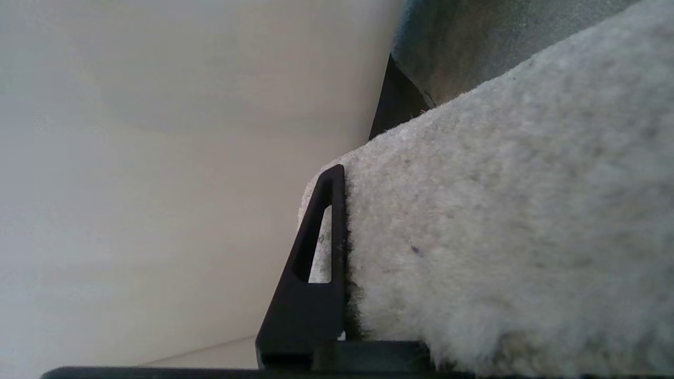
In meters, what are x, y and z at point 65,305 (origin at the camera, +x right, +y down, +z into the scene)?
(-0.283, 0.119, 0.347)

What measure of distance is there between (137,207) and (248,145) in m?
0.10

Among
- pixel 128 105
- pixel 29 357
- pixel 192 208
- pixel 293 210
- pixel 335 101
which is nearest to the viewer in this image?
pixel 128 105

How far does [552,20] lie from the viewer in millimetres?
287

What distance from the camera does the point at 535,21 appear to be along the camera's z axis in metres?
0.30

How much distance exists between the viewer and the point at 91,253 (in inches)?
11.54

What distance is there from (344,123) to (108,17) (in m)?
0.16

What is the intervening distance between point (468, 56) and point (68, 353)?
63.3cm

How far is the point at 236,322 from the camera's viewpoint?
547 mm

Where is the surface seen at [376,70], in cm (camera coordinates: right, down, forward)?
(2.6, -8.4, 23.5)

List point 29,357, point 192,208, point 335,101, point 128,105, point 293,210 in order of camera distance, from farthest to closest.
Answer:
point 29,357 > point 293,210 > point 192,208 > point 335,101 > point 128,105

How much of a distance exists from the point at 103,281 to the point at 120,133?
203mm

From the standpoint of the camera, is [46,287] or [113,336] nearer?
[46,287]

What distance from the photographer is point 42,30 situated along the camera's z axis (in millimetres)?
154

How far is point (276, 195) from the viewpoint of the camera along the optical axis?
309mm

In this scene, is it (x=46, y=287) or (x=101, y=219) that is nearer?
(x=101, y=219)

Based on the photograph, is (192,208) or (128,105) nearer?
(128,105)

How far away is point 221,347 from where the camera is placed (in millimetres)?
608

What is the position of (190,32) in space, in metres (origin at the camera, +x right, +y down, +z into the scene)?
(-0.076, -0.082, 0.173)

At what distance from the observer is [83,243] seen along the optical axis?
28.0 centimetres

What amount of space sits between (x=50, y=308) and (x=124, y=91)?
0.963ft

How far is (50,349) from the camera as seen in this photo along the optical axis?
0.42m

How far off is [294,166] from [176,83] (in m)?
0.12
